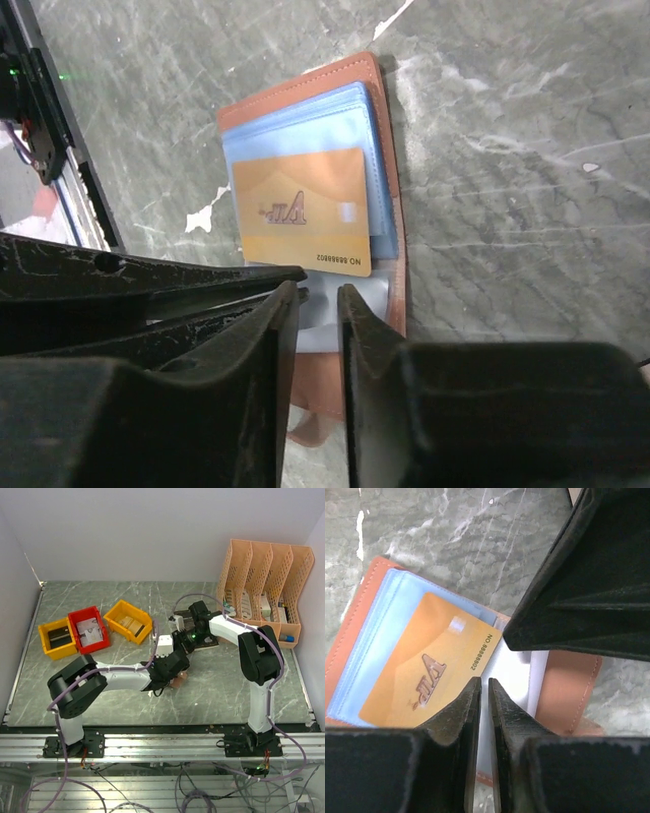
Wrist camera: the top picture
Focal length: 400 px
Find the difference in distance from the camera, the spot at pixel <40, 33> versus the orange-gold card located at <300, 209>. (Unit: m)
0.202 m.
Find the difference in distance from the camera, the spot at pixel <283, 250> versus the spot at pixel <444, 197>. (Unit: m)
0.045 m.
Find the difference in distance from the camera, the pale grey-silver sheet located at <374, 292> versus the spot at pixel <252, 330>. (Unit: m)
0.076 m.
